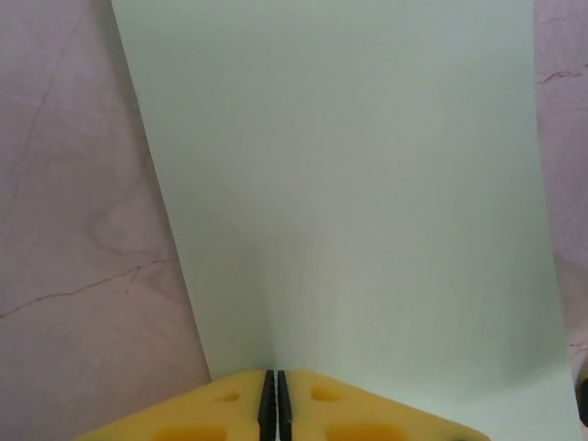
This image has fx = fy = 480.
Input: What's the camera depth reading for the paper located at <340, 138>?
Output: ~96 millimetres
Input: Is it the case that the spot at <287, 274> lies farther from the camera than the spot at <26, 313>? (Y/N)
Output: Y
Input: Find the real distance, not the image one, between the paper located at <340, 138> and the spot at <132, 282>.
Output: ~48 millimetres
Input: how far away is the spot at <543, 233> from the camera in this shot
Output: ~132 millimetres
